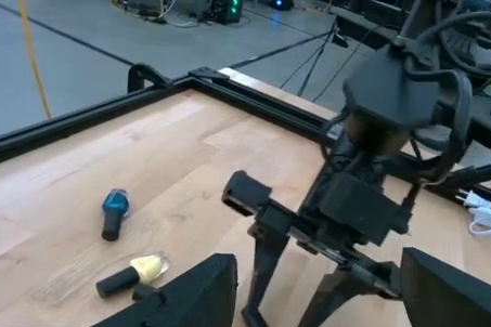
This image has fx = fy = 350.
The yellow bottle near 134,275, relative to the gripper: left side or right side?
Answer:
left
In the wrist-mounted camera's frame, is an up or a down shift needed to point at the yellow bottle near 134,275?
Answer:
down
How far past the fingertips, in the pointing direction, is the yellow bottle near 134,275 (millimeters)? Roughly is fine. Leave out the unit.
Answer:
163
